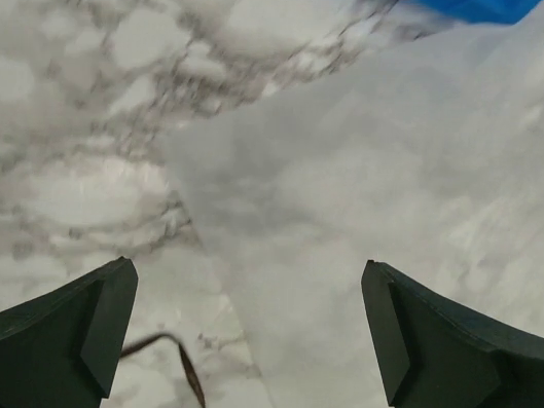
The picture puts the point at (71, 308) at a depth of ten centimetres.
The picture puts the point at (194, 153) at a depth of thirty-one centimetres.
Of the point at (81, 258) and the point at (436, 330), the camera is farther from the point at (81, 258).
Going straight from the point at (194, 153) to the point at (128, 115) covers six centimetres.
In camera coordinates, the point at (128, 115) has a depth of thirty centimetres.
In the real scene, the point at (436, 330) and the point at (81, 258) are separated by twenty-eight centimetres, point to point.
